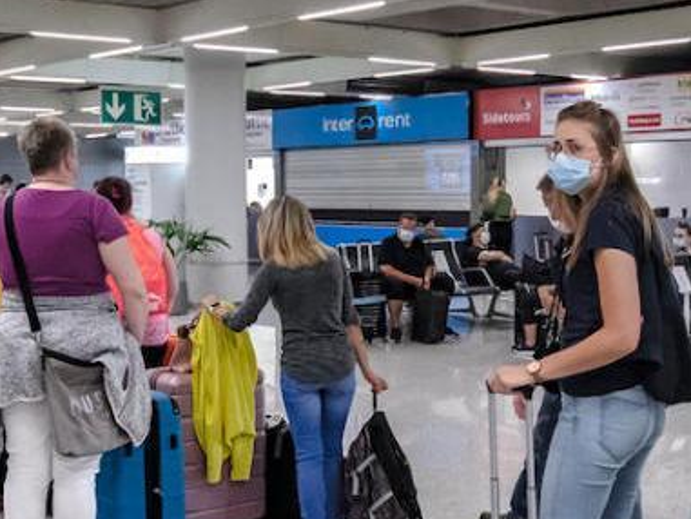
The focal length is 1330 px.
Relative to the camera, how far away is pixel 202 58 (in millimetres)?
17511

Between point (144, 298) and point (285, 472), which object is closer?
point (144, 298)

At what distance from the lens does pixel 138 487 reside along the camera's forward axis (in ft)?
15.8

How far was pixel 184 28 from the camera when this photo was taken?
1555 centimetres

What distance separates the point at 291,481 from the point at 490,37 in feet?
44.6

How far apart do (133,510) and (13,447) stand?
0.58 meters

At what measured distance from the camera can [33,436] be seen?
14.5 ft

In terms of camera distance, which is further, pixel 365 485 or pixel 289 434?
pixel 289 434

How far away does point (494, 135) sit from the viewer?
22.1 metres

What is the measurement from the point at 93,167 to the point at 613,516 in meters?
30.6

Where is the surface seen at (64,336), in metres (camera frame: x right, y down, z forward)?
(-0.90, 0.25, 4.35)

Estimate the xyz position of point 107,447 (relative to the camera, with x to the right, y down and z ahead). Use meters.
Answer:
(-0.78, 0.62, 4.42)

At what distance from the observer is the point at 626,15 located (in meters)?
16.5

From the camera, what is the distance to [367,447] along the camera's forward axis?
4692 mm

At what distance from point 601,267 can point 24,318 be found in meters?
2.15

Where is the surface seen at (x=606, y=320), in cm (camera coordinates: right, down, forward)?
(59, 14, 296)

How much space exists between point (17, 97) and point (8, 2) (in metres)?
11.0

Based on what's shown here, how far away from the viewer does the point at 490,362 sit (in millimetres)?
11991

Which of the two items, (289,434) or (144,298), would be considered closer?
(144,298)

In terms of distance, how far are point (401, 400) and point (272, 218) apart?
15.4 feet

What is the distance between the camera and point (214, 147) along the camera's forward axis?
17.6 metres
